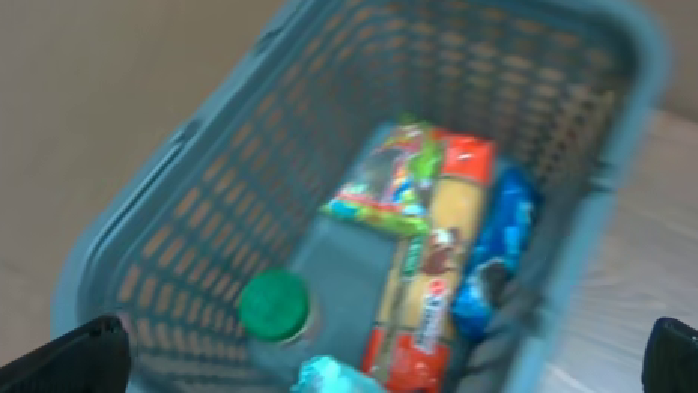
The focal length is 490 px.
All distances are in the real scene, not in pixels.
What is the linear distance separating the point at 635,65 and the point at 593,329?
308 mm

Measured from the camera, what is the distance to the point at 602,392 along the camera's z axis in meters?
0.502

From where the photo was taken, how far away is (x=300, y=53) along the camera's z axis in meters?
0.439

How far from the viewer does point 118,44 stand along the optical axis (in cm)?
53.1

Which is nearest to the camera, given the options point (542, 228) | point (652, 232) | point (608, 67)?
point (608, 67)

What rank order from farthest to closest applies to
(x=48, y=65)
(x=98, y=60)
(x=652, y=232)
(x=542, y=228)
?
(x=652, y=232) → (x=98, y=60) → (x=48, y=65) → (x=542, y=228)

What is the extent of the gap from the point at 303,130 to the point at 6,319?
39.7 centimetres

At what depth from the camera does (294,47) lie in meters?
0.428

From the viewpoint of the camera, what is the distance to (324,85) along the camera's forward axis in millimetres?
494

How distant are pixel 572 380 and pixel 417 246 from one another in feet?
0.707

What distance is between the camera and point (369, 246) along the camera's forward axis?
0.579 metres

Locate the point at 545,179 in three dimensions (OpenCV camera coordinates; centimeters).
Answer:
(22.8, -1.9, 55.3)

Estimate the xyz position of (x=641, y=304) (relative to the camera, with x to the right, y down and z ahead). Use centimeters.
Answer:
(32.9, 12.2, 53.2)

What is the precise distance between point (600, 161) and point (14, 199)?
21.49 inches

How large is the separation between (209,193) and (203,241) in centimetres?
4.7

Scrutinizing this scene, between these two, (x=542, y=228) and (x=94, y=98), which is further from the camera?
(x=94, y=98)

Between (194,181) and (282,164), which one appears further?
(282,164)

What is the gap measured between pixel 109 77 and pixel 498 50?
41.4 centimetres

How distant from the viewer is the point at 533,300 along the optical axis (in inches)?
11.85

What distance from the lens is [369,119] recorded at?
60.5cm

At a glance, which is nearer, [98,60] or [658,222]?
[98,60]

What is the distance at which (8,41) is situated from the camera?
17.39 inches

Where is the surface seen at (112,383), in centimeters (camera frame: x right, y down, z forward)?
(-3.8, 3.0, 8.2)
